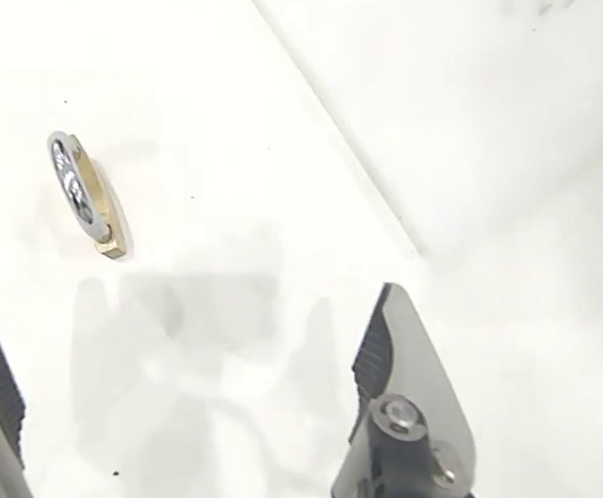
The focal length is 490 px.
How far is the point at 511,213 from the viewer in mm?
237

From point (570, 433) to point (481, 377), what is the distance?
5.0cm

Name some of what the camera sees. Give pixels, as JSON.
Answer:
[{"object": "brass padlock", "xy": [88, 195]}]

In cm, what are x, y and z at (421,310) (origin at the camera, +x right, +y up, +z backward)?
(5.1, -2.7, -22.5)

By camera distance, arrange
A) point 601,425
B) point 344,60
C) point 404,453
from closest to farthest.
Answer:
point 404,453 → point 344,60 → point 601,425

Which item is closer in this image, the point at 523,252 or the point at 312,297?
the point at 312,297

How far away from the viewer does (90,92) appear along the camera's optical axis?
19.7 centimetres

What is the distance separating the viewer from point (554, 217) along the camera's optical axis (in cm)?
24.2

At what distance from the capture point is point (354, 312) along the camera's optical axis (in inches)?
8.57

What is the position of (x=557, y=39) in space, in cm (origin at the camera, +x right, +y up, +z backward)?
(11.1, 9.2, -24.6)

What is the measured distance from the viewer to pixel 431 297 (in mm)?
226

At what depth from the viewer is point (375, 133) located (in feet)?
0.73

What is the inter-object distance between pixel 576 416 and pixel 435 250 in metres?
0.10

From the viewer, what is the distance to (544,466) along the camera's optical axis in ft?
0.77

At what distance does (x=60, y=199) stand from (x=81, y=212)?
5.7 cm

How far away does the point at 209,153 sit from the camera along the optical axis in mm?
207

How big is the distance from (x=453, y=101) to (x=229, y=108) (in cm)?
9.7
